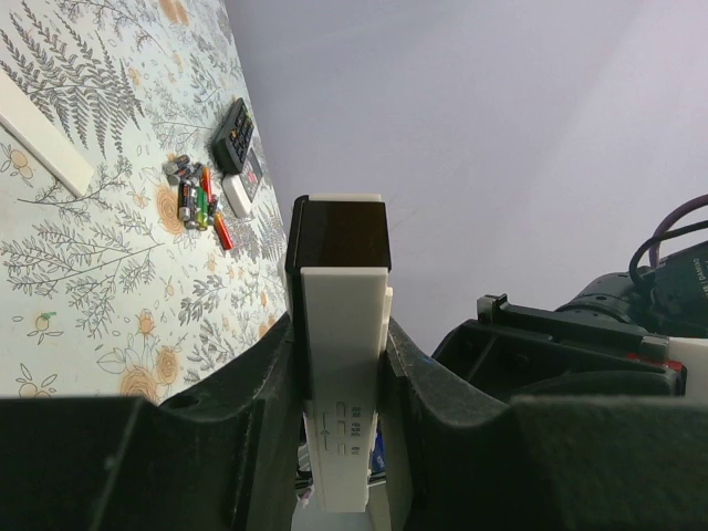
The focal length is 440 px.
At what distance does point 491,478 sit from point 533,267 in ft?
2.609

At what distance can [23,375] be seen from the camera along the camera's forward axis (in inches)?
8.42

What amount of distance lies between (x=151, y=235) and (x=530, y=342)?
0.965 feet

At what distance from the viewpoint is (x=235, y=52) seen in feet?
2.324

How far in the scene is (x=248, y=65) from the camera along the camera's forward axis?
77.0 cm

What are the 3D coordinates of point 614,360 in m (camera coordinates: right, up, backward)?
(0.117, -0.039, -0.186)

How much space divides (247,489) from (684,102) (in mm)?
896

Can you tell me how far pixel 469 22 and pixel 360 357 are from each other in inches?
30.35

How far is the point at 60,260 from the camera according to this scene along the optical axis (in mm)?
253

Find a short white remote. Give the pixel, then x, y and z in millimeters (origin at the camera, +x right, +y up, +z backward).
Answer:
[237, 197], at (-132, 88, -530)

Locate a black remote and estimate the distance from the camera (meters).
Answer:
(235,133), 0.542 meters

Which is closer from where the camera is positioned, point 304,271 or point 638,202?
point 304,271

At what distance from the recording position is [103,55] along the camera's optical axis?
343 mm

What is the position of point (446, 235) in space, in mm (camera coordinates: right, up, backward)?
(180, 61, -776)

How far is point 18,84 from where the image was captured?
0.252 meters

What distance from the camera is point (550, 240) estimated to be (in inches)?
29.75

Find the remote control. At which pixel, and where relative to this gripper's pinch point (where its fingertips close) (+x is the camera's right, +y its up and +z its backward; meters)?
[343,354], offset (0.001, -0.003, 0.040)

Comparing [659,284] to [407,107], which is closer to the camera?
[659,284]

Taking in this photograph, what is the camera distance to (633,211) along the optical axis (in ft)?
2.397

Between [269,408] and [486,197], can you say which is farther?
[486,197]
